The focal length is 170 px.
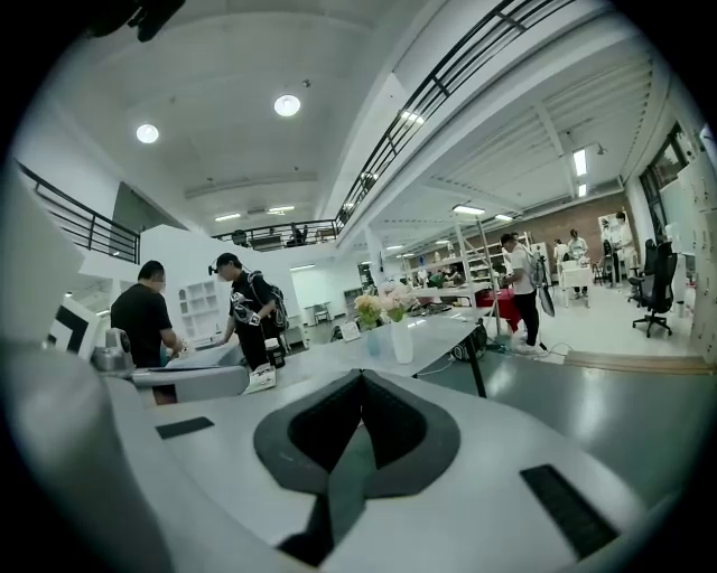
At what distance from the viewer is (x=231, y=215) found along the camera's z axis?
6.282 m

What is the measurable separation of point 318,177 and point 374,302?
7.576 metres

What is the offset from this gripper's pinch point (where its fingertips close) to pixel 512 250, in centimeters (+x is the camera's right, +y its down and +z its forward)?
(202.2, -57.0, 169.2)

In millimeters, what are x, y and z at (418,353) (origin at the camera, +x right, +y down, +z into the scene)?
(247, 285, 698)

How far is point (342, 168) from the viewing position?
487.2 centimetres

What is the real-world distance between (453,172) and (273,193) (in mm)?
7204

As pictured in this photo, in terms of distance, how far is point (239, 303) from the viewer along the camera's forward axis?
3.679ft

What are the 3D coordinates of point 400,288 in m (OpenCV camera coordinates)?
(0.134, -0.001, 0.585)

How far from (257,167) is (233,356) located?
6566 millimetres

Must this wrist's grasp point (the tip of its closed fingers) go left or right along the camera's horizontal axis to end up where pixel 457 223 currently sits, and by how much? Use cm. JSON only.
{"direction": "right", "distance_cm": 113.4}

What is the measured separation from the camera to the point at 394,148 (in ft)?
8.064

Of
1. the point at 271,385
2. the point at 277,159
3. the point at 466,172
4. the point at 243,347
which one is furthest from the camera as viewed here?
the point at 277,159

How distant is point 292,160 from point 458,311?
6.933m

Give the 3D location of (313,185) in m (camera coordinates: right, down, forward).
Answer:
(-2.210, -4.657, 6.750)

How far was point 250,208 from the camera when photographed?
6765mm

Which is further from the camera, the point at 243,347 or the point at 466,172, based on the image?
the point at 466,172

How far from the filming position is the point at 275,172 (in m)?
5.344

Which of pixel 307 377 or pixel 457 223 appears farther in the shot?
pixel 457 223

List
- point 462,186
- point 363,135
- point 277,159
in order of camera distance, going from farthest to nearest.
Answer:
point 277,159, point 363,135, point 462,186

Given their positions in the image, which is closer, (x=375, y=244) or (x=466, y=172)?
(x=466, y=172)

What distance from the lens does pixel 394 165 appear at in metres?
2.205

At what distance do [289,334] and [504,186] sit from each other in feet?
19.403

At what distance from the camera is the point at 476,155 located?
1.881 meters

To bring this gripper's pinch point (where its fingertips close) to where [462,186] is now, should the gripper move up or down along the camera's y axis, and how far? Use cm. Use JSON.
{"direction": "up", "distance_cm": 214.6}

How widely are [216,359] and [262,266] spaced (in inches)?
117.04

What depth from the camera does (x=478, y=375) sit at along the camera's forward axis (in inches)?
32.74

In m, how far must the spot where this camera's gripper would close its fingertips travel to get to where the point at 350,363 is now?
0.712
